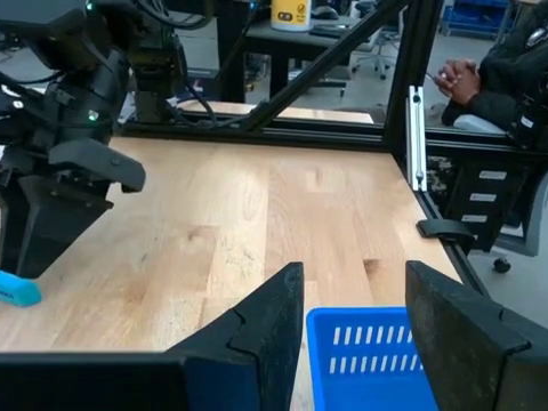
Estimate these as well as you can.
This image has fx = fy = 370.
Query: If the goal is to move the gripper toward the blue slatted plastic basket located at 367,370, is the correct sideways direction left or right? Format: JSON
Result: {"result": "right"}
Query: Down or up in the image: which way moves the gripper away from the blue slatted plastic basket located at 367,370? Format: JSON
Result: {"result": "up"}
